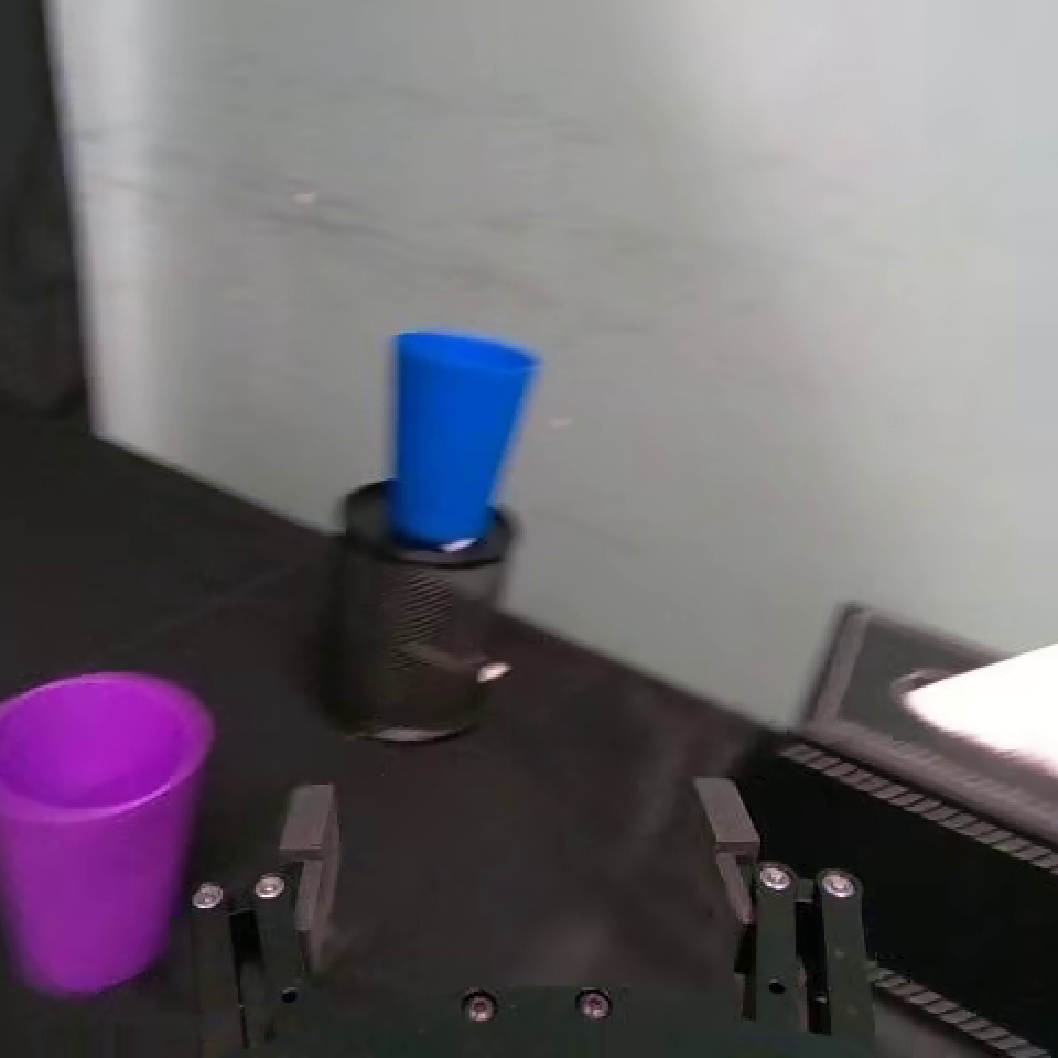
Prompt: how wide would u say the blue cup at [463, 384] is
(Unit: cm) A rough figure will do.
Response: Approx. 5 centimetres.

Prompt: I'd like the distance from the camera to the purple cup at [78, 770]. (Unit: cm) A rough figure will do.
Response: Approx. 28 centimetres.

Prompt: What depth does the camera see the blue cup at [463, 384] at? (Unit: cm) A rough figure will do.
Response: Approx. 35 centimetres.

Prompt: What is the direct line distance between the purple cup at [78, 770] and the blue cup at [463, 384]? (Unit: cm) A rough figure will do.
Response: Approx. 20 centimetres.

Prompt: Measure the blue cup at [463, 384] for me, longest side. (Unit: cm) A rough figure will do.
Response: Approx. 9 centimetres.

